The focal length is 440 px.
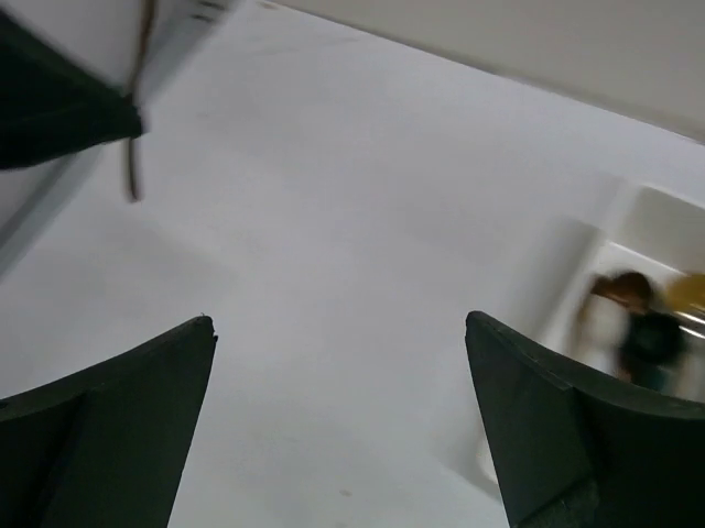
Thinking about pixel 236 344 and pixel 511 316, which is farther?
pixel 236 344

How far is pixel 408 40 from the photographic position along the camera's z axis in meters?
0.572

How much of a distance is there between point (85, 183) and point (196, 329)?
60.3 centimetres

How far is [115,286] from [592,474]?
57.6 cm

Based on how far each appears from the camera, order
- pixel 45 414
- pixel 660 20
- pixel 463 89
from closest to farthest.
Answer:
1. pixel 45 414
2. pixel 660 20
3. pixel 463 89

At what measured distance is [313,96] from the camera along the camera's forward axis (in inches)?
22.83

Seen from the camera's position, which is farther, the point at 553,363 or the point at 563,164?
the point at 563,164

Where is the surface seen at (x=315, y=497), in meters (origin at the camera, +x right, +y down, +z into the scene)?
(-0.037, 0.216, 0.405)

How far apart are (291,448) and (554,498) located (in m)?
0.380

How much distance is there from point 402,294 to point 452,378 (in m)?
0.099

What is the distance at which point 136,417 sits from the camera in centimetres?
9.6

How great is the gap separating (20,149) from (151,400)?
177mm

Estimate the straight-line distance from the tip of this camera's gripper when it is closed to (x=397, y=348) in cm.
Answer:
30.0

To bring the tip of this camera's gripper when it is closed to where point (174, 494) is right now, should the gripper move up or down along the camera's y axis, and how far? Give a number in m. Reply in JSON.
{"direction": "down", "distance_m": 0.042}

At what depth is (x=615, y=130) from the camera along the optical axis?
1.558 feet

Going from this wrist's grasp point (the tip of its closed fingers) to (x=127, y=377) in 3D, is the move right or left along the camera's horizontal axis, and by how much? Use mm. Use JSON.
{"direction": "left", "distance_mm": 43}

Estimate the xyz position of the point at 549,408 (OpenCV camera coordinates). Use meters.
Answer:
(0.038, 0.028, 0.085)

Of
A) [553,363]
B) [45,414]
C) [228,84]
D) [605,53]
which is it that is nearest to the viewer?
[45,414]

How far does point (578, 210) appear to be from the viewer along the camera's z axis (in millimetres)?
451

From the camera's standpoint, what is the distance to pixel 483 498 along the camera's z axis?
377 millimetres

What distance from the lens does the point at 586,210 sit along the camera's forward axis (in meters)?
0.449

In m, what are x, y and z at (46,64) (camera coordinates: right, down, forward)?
(-0.141, -0.093, 0.197)

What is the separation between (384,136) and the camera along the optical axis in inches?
20.97

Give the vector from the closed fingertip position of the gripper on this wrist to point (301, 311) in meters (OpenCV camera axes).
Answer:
(-0.053, 0.029, 0.325)

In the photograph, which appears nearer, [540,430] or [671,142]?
[540,430]

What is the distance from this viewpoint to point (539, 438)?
0.090m

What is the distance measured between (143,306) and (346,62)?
0.412 metres
